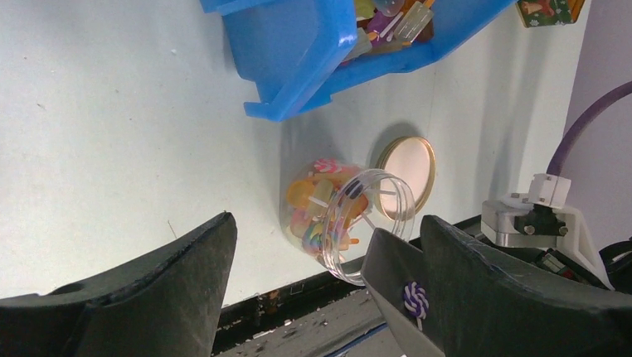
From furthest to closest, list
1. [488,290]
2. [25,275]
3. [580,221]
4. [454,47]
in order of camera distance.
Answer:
[454,47], [580,221], [25,275], [488,290]

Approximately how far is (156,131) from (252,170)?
6.7 centimetres

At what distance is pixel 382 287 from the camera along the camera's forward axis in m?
0.222

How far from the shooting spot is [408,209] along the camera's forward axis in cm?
27.2

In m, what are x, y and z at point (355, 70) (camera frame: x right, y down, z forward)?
(0.024, -0.065, 0.213)

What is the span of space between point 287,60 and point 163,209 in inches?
4.68

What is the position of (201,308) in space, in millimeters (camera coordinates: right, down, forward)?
(-35, 40, 111)

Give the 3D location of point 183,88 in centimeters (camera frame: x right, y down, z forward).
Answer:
(-7.6, -5.2, 20.9)

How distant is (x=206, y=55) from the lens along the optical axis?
212 millimetres

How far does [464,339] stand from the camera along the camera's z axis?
3.95 inches

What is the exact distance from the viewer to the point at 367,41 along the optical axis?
0.719ft

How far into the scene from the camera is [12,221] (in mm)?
174

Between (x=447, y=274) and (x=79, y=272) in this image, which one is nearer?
(x=447, y=274)

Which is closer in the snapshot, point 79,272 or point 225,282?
point 225,282

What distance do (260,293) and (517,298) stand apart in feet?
0.761

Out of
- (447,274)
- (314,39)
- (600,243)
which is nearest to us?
(447,274)

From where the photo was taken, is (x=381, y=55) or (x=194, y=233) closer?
(x=194, y=233)

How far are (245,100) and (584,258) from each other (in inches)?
9.20

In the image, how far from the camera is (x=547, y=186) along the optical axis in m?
0.201

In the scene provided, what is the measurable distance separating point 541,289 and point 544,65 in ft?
1.864

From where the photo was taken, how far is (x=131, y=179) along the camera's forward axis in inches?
7.95

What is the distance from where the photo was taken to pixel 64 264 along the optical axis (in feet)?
0.627

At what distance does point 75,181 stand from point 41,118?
34mm
